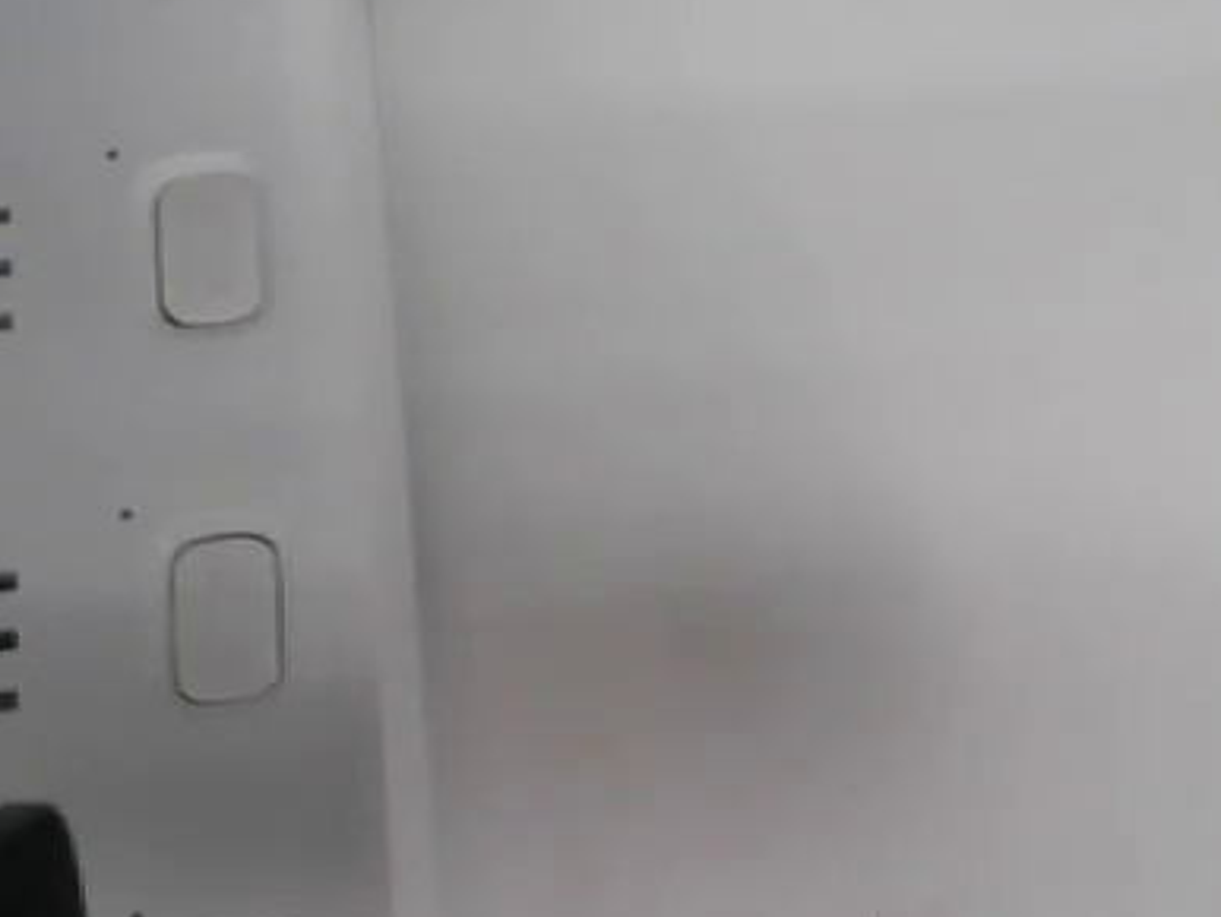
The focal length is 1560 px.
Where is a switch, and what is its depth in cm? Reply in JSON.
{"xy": [223, 577], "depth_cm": 16.6}
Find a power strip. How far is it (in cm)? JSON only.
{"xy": [55, 520], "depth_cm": 16.8}
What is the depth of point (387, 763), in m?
0.166
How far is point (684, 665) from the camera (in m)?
0.193
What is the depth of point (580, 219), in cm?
20.5
